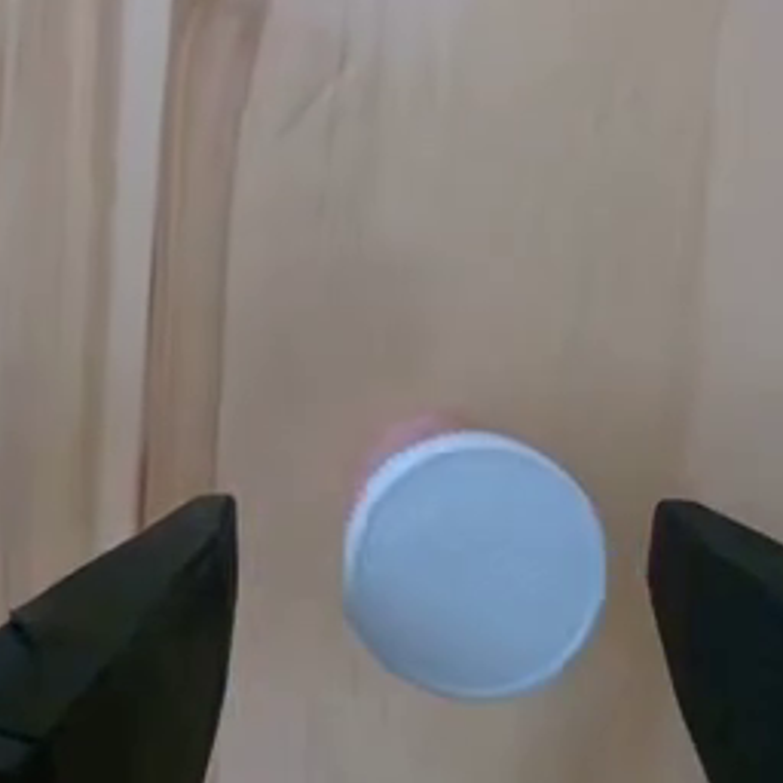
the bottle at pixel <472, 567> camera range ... 3.9 in
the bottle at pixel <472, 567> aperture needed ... 1.0 in
